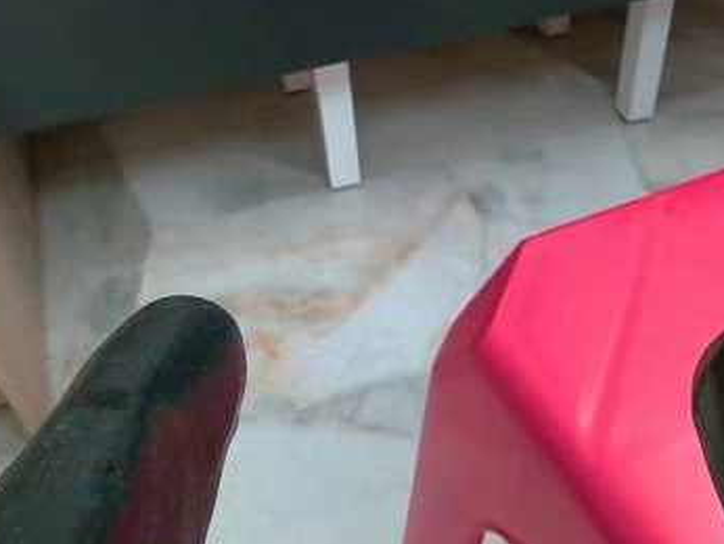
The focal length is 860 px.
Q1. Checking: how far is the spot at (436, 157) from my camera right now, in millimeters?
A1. About 1086 millimeters.

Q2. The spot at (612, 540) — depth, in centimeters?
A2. It's about 20.3 centimeters away.

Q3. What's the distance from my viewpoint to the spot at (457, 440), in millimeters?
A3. About 286 millimeters from the camera.

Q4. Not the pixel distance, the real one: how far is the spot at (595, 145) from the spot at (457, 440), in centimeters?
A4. About 86.5 centimeters apart.

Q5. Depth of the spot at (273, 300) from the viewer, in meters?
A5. The depth is 0.920 meters.

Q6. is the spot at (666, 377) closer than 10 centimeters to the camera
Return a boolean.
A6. false

